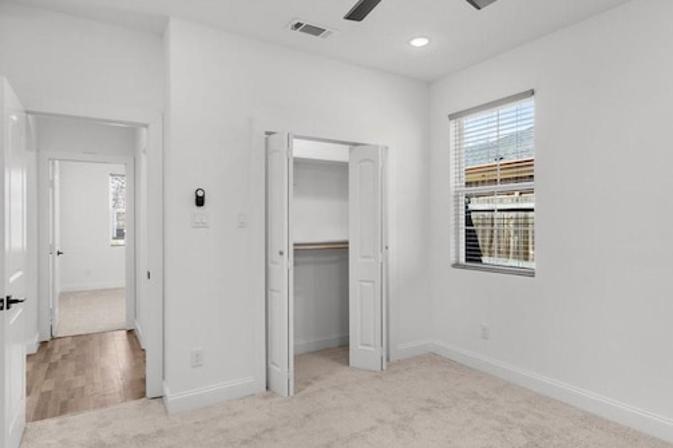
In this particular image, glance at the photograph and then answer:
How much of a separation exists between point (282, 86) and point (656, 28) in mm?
2574

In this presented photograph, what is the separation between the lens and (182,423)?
9.22ft

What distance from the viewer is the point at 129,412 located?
297 cm

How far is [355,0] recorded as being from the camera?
2775 millimetres

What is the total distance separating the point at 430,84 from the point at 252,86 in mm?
1930

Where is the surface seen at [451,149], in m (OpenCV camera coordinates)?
(1.11, -0.73, 4.12)

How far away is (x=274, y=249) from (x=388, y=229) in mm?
1217

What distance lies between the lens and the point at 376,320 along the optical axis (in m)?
3.80

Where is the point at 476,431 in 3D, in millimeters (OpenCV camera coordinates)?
(882, 1300, 2678)

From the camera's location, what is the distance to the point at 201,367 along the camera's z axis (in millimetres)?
3084

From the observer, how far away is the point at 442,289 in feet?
13.8

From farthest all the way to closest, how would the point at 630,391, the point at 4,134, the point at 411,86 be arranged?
1. the point at 411,86
2. the point at 630,391
3. the point at 4,134

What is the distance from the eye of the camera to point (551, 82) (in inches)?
127

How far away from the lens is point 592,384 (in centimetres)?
297

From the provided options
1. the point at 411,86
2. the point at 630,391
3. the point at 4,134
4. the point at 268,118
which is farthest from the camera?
the point at 411,86

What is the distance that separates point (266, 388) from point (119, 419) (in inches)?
40.2

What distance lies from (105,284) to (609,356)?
863cm

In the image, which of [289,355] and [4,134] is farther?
[289,355]

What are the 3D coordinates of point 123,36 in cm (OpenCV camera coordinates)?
(-154, -136, 311)

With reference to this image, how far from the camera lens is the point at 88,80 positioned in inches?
117

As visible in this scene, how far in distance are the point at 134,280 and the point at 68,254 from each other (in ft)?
13.2

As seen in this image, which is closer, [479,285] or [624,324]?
[624,324]

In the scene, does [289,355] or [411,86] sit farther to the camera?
[411,86]
